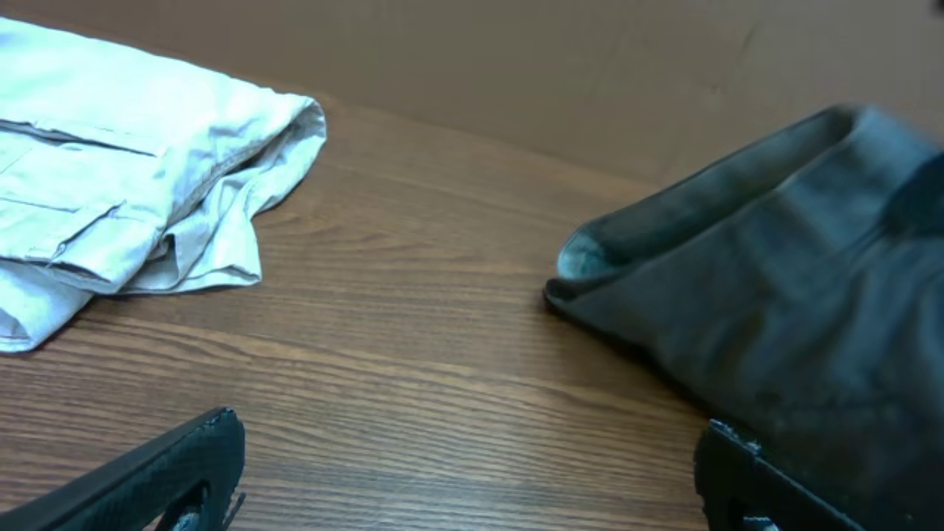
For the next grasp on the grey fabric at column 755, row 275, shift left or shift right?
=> right
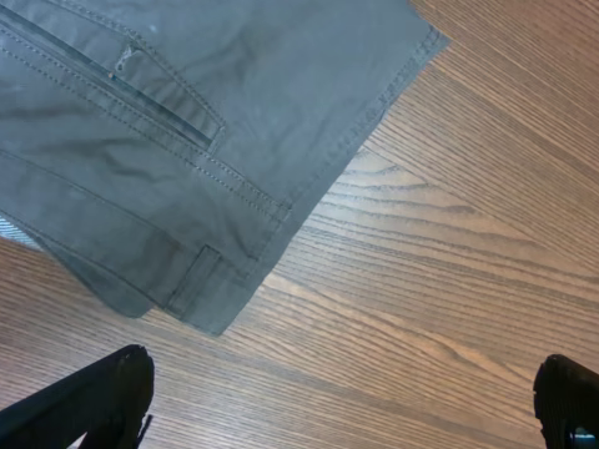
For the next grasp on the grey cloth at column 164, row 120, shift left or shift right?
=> left
